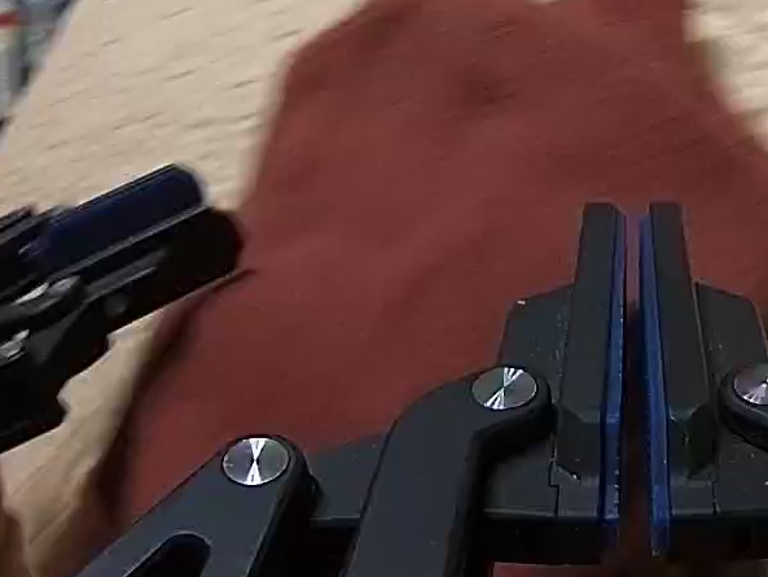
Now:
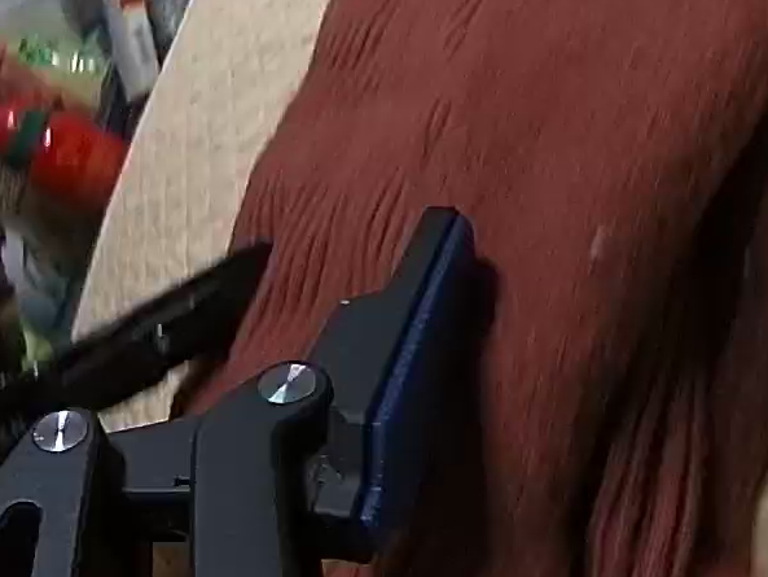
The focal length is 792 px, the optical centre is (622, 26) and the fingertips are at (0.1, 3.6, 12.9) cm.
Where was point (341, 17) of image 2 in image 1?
[287, 136]
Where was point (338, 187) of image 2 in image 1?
[287, 320]
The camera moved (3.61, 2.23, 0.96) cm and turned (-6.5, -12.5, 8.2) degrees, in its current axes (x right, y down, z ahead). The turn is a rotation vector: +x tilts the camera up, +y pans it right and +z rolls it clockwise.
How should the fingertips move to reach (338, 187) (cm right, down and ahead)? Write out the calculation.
Same point in image 1: (287, 320)
Lens distortion: large, but it has little effect on this depth
With the camera's turn undone = (287, 320) rotated by (6.5, 12.5, -8.2) degrees = (518, 236)
Shift in x = 518 − 338 = 180 px
Pixels from centre = 518 − 622 = -104 px
Depth = (focal length × move right − pixels from centre × move ahead) ÷ shift = (792 × 3.61 − (-104) × 0.96) ÷ 180 = (2859.12 − (-99.84)) ÷ 180 = 2958.96 ÷ 180 = 16.4 cm
Right of the camera ≈ -6.3 cm
Down from the camera ≈ 3.6 cm
Offset = (right, down, depth) − fingertips = (-6.3, 3.6, 16.4) − (0.1, 3.6, 12.9) = (-6.4, 0.0, 3.5) cm
Between the fingers? no
